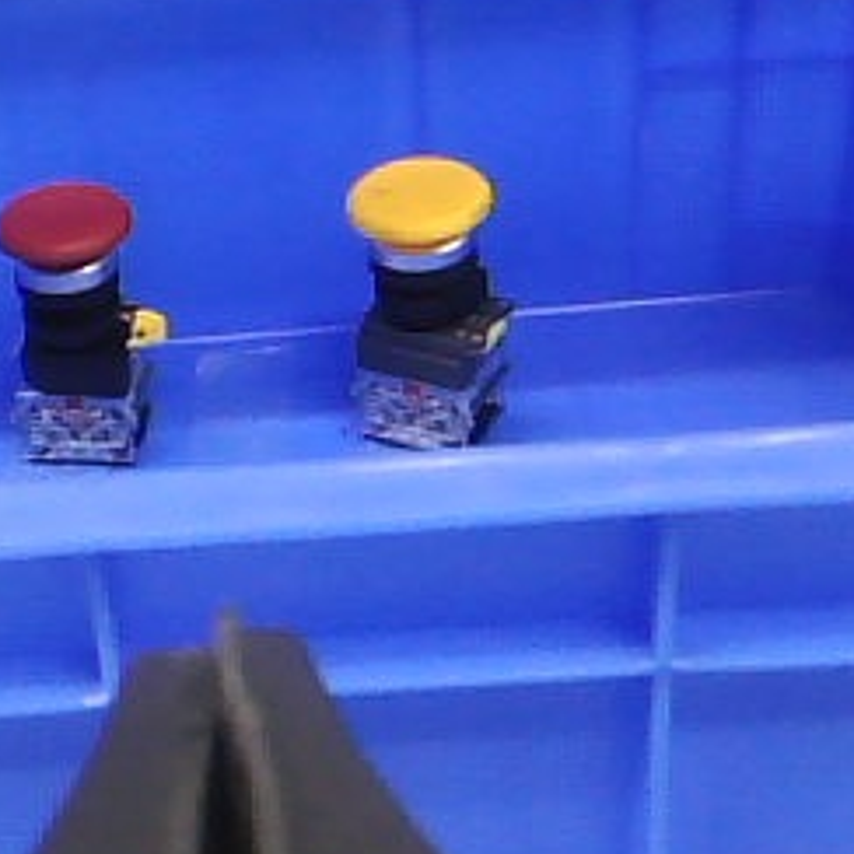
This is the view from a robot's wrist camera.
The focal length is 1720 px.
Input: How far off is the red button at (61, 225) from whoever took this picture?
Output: 47.3 centimetres
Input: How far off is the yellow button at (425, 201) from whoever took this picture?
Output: 45.6 centimetres
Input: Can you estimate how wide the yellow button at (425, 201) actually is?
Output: 3.8 centimetres
